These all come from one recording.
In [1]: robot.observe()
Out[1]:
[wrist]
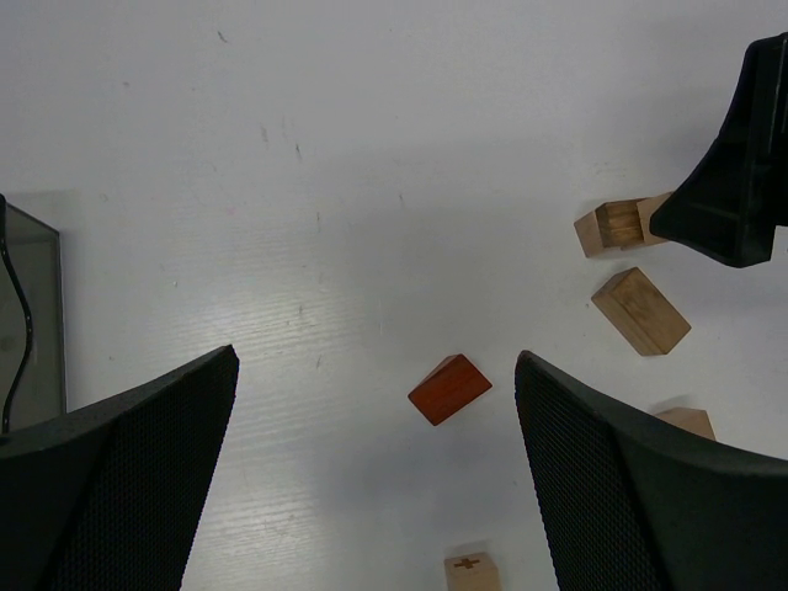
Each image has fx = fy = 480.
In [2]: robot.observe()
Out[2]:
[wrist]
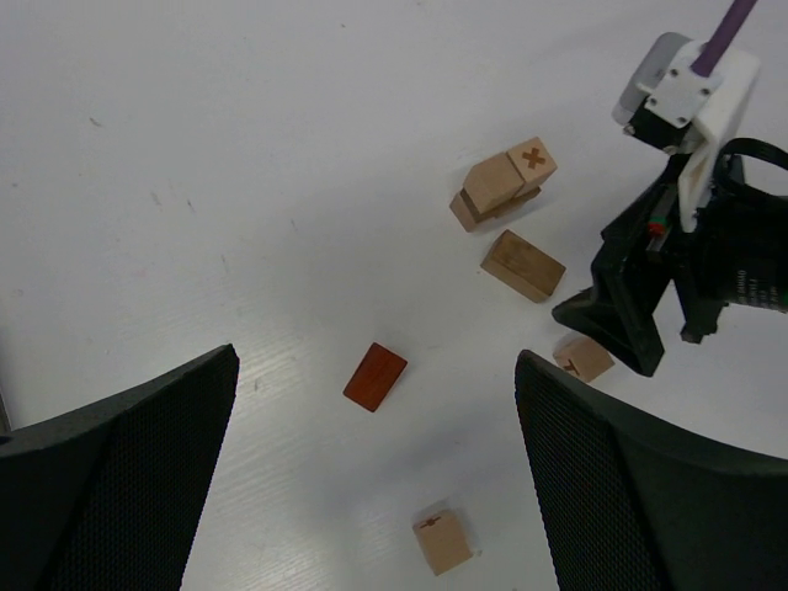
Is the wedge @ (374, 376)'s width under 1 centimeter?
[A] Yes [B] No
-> B
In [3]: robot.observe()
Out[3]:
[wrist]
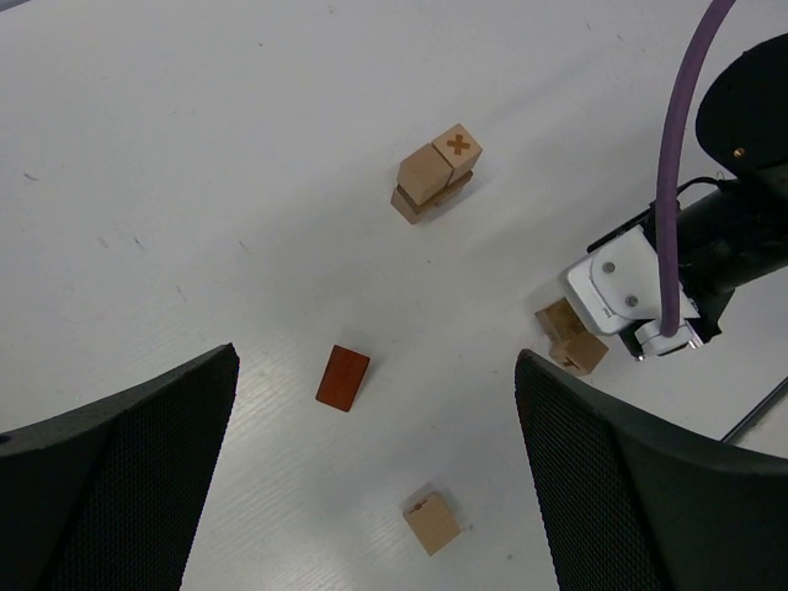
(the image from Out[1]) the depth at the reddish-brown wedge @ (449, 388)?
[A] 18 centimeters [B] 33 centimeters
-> B
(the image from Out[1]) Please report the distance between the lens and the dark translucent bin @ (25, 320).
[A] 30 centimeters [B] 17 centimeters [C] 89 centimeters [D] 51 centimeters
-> A
